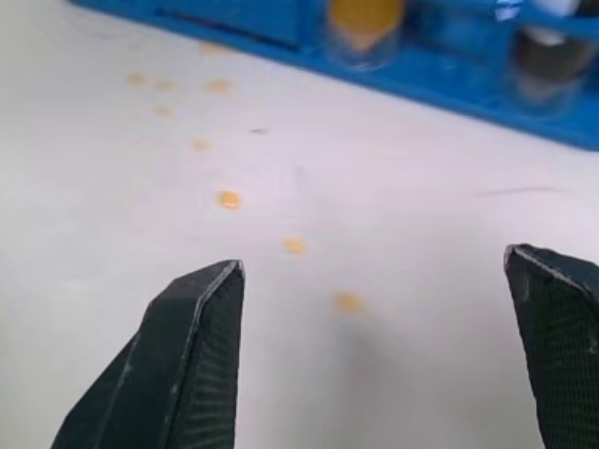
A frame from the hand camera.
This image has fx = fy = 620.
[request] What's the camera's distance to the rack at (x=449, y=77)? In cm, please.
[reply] Estimated at 23.6 cm.
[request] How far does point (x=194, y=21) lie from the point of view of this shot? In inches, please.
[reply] Looks like 10.0 in.
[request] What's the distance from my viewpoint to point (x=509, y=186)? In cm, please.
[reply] I'd estimate 21.6 cm.
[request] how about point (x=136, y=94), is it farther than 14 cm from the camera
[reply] Yes
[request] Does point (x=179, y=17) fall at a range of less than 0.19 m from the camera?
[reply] No
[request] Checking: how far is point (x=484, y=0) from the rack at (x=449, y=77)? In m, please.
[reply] 0.042 m
